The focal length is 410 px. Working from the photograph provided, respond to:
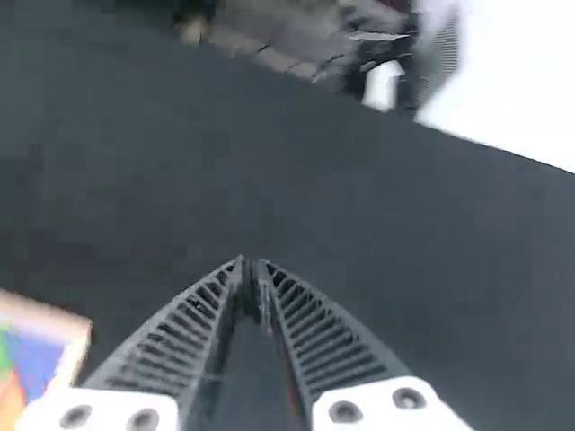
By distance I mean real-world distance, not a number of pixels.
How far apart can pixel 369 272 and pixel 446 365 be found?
105 millimetres

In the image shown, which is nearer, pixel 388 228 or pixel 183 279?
pixel 183 279

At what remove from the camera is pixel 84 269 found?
1.072 ft

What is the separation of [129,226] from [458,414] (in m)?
0.32

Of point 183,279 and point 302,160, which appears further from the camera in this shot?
point 302,160

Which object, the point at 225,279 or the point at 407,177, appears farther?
the point at 407,177

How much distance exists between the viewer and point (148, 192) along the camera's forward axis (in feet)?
1.21

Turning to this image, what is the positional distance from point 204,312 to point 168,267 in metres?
0.25

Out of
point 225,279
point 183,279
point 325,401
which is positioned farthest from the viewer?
point 183,279

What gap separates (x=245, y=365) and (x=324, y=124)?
26.5cm

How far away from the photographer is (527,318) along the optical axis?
0.41m

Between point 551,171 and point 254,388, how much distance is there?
448 mm

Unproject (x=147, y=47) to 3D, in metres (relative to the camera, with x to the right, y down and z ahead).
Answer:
(-0.145, -0.174, 0.440)

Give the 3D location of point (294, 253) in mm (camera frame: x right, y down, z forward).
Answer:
(11, 41, 377)

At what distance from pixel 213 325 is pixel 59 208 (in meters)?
0.30

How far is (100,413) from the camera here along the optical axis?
7.2cm

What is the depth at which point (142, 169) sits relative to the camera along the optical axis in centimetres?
37.6

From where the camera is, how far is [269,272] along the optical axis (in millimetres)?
126

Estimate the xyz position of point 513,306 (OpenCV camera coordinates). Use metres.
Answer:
(0.232, 0.098, 0.412)

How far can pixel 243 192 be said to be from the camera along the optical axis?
0.39 m

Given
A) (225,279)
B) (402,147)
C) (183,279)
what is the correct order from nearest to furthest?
(225,279), (183,279), (402,147)

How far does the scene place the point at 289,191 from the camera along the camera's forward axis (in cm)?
40.6

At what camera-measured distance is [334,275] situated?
37.8 cm
